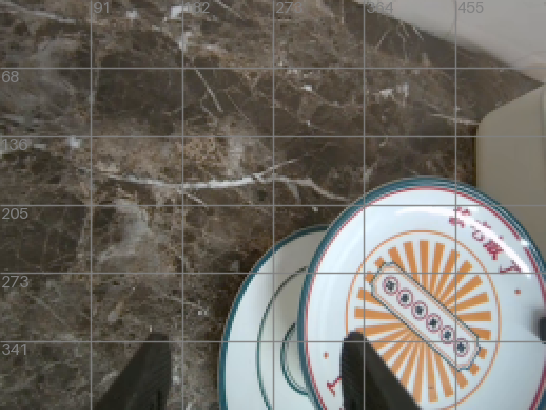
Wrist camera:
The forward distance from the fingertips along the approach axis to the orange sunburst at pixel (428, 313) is 9.0 cm.
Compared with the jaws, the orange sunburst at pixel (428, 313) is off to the right.
